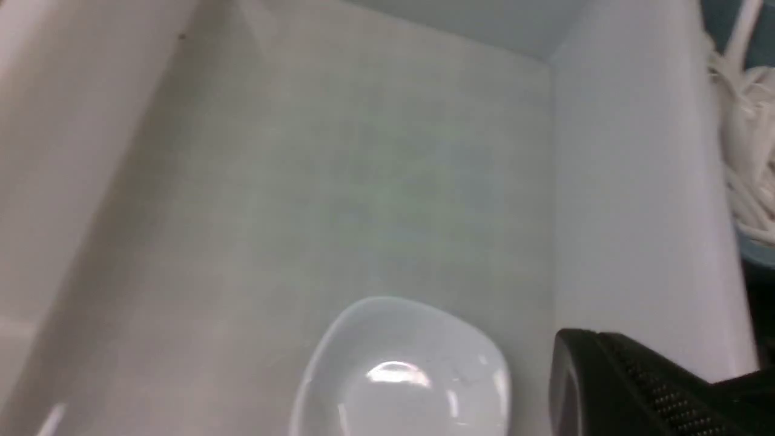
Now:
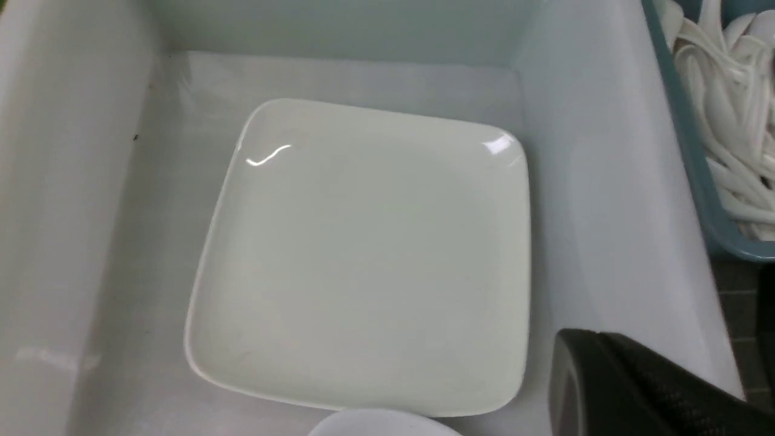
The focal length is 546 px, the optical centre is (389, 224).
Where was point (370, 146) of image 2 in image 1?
[407, 100]
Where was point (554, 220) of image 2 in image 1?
[573, 201]
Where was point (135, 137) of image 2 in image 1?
[182, 36]
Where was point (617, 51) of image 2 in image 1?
[669, 44]
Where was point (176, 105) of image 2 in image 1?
[225, 18]
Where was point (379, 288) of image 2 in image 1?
[397, 229]
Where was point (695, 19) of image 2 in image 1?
[721, 52]
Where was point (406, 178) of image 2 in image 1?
[437, 137]
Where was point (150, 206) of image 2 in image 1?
[184, 104]
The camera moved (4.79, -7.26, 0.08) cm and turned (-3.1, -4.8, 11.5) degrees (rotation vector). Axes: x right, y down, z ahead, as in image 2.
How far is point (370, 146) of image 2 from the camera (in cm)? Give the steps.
In image 1: (407, 100)
Lens distortion: small
With the camera's turn undone = (407, 100) rotated by (3.1, 4.8, -11.5) degrees = (425, 62)
Shift in y = 62 - 146 = -84 px
Pixels from centre = 62 - 224 = -162 px
Depth = (focal length * move down - pixels from centre * move ahead) / shift = (546 * (-7.26) - (-162) * 0.08) / (-84) = (-3963.96 - (-12.96)) / (-84) = -3951 / (-84) = 47.0 cm
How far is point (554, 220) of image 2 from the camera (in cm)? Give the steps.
In image 1: (573, 201)
Lens distortion: small
With the camera's turn undone = (573, 201) rotated by (3.1, 4.8, -11.5) degrees = (615, 128)
Shift in y = 128 - 220 = -92 px
Pixels from centre = 128 - 224 = -96 px
Depth = (focal length * move down - pixels from centre * move ahead) / shift = (546 * (-7.26) - (-96) * 0.08) / (-92) = (-3963.96 - (-7.68)) / (-92) = -3956.28 / (-92) = 43.0 cm
